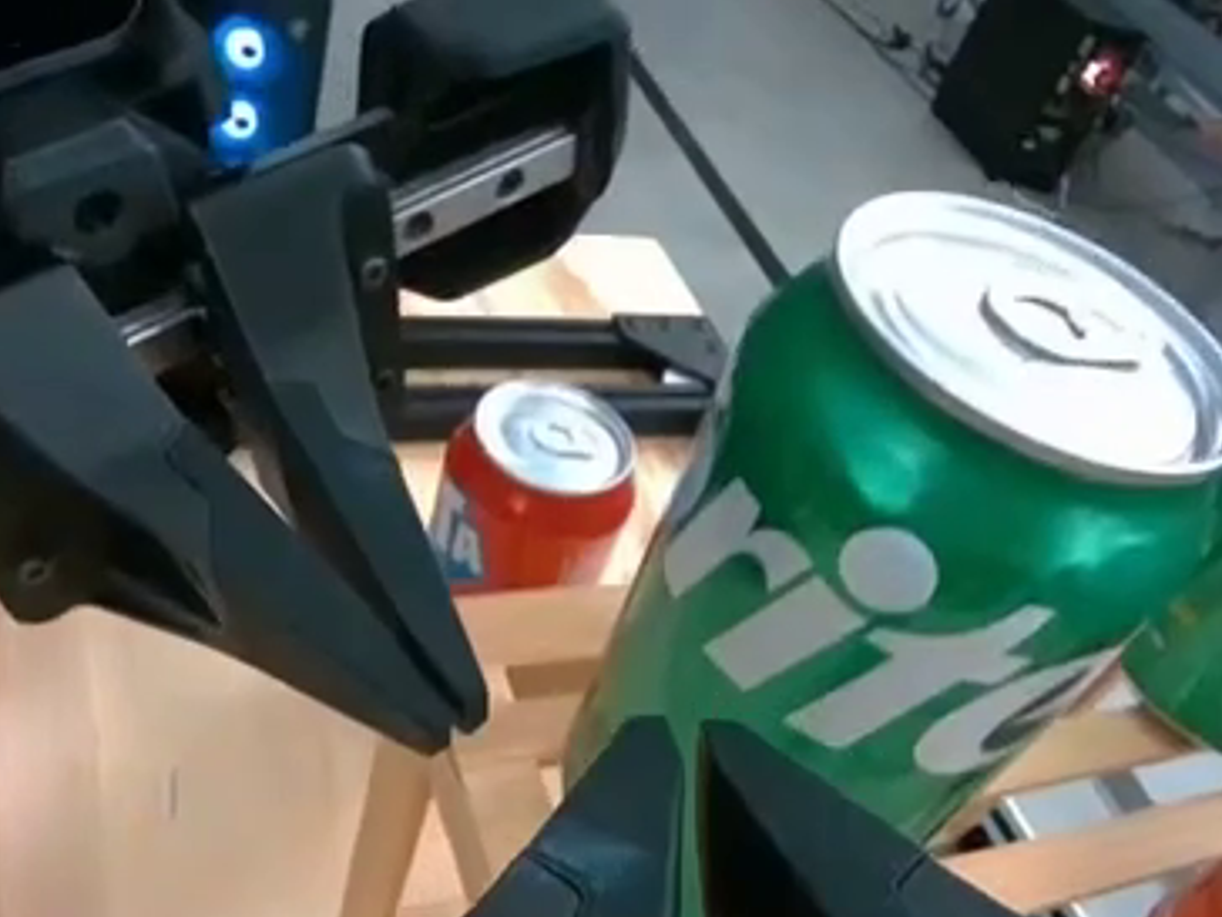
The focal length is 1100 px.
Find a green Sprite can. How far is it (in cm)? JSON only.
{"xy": [934, 529], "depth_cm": 12.3}
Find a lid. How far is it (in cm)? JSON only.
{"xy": [1032, 330], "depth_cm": 12.9}
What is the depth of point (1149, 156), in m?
3.203
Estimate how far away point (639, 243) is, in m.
0.702
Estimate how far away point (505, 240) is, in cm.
21.9
